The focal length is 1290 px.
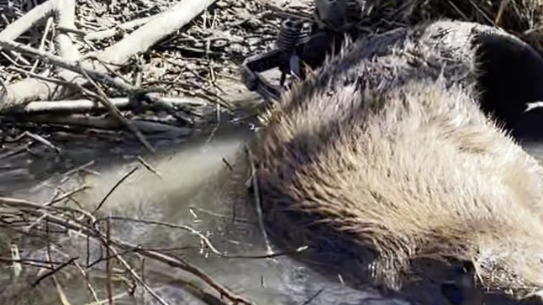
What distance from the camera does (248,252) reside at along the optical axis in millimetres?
4887

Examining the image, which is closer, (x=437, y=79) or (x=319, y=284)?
(x=319, y=284)

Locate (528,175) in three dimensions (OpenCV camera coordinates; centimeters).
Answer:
(105, 9, 533)

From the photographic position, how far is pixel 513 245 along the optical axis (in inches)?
182

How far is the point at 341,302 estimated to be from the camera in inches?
179

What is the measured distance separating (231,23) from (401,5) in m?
0.96

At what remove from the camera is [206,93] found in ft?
20.6

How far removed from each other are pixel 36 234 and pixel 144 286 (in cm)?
90

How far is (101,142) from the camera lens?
19.1 feet

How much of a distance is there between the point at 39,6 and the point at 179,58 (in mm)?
747

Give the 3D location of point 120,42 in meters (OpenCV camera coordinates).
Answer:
(-0.74, -0.54, 6.32)

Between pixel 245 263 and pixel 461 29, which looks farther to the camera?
pixel 461 29

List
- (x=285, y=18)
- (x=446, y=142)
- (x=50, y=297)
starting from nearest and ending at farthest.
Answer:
(x=50, y=297)
(x=446, y=142)
(x=285, y=18)

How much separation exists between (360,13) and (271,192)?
167cm

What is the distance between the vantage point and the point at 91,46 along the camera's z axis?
652 centimetres

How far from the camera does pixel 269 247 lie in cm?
492

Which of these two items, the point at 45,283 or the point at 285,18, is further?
the point at 285,18

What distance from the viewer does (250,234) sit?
5057 millimetres

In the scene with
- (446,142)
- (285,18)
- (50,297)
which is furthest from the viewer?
(285,18)

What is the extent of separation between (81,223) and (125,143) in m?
1.42

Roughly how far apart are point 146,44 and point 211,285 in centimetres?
259

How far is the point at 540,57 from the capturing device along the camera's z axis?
586 centimetres

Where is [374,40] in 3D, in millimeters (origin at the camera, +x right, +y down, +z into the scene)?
(458, -497, 5798)
